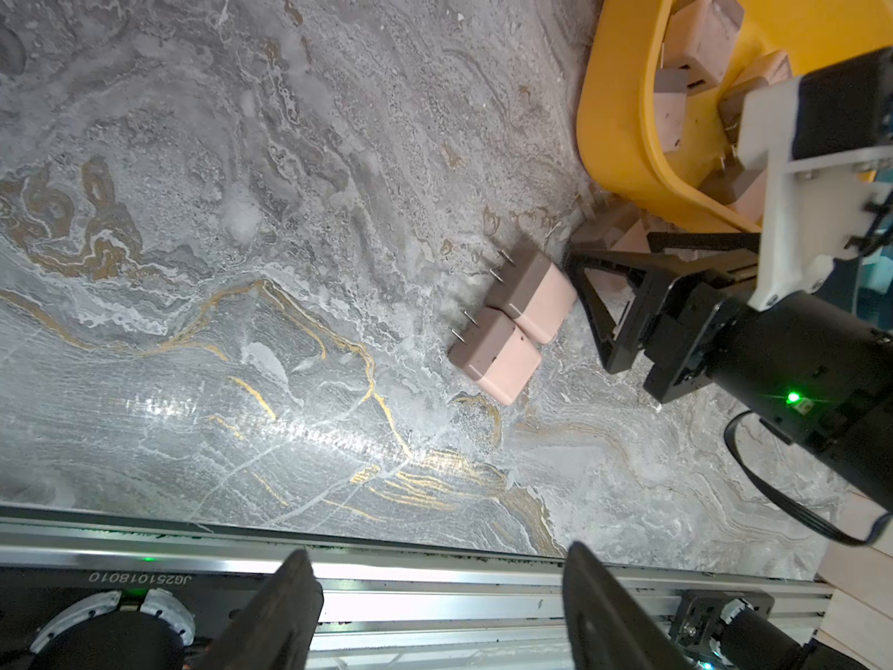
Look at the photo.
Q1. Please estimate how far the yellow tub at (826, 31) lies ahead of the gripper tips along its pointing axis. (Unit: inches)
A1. Approximately 10.6in.

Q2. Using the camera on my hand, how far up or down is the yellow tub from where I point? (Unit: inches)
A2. Estimate: 6.0in up.

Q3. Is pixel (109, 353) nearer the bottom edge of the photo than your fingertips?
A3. No.

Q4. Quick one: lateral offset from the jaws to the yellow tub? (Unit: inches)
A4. 10.7in to the right to line up with the yellow tub.

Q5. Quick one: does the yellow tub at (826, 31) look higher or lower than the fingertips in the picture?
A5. In the picture, the yellow tub at (826, 31) appears higher than the fingertips.

